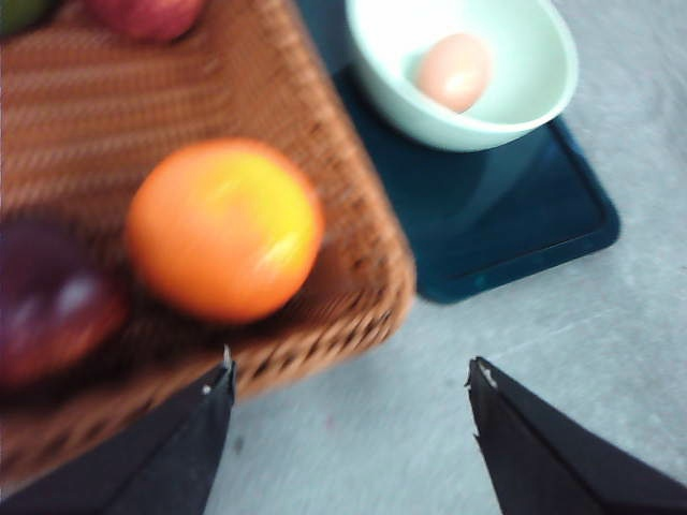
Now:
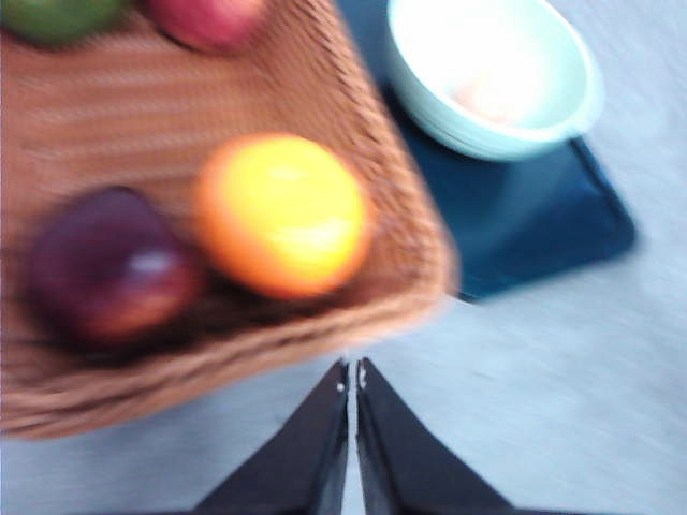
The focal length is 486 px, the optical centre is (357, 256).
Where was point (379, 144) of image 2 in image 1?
[336, 147]
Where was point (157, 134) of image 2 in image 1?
[93, 139]
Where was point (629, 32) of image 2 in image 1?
[612, 0]
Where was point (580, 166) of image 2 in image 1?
[556, 148]
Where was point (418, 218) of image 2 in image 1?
[376, 227]
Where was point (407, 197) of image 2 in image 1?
[365, 205]
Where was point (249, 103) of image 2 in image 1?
[196, 98]
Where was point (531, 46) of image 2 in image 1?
[505, 23]
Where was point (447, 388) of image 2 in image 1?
[416, 400]
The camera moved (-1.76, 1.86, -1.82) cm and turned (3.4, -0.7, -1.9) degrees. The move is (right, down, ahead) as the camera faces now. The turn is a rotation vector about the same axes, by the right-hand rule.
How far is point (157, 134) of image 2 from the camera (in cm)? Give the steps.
In image 1: (93, 139)
Lens distortion: small
With the camera's turn undone = (93, 139) rotated by (-3.4, 0.7, 1.9) degrees = (107, 161)
Shift in x = 107 − 157 = -50 px
Pixels from centre = 107 − 357 = -250 px
Depth = (focal length × move right − pixels from centre × move ahead) / shift = (486 × (-1.76) − (-250) × (-1.82)) / (-50) = (-855.36 − 455) / (-50) = -1310.36 / (-50) = 26.2 cm
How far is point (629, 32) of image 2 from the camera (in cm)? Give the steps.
In image 1: (612, 0)
Lens distortion: small
With the camera's turn undone = (612, 0) rotated by (-3.4, 0.7, 1.9) degrees = (620, 43)
Shift in y = 43 − 32 = 11 px
Pixels from centre = 43 − 256 = -213 px
Depth = (focal length × move down − pixels from centre × move ahead) / shift = (486 × 1.86 − (-213) × (-1.82)) / 11 = (903.96 − 387.66) / 11 = 516.3 / 11 = 46.9 cm
